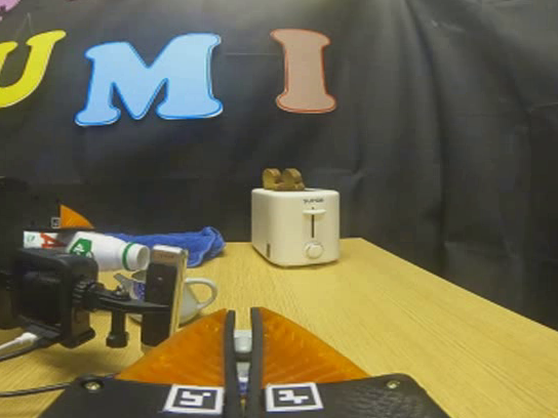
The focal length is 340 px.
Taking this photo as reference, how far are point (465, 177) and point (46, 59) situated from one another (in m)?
1.117

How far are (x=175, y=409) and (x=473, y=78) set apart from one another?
0.814 m

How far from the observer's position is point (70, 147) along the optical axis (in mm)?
671

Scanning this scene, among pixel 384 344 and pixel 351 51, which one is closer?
pixel 384 344

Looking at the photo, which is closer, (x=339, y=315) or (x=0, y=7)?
(x=339, y=315)

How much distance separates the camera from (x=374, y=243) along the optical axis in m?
0.763

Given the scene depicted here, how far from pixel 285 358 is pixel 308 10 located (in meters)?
0.959

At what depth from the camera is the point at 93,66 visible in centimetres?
66.7

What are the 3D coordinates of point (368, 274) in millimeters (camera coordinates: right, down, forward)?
(148, 119, 505)

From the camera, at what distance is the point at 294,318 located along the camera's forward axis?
1.139ft

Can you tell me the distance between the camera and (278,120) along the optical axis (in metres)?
0.747

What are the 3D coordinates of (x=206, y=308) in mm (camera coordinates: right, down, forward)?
(-85, 140, 373)

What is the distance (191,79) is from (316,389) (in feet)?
2.581

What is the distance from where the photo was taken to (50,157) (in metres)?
0.664

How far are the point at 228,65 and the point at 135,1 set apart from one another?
40.1 cm

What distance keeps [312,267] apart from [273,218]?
119mm

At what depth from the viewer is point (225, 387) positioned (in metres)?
0.077

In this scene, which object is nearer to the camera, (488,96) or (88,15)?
(488,96)

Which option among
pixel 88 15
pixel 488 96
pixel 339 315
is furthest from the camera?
pixel 88 15

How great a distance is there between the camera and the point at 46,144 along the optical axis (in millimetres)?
658

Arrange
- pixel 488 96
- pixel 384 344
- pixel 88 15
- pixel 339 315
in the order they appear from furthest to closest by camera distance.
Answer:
1. pixel 88 15
2. pixel 488 96
3. pixel 339 315
4. pixel 384 344

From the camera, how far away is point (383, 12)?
29.49 inches

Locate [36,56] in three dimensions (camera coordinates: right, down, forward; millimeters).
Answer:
(-676, -500, 632)
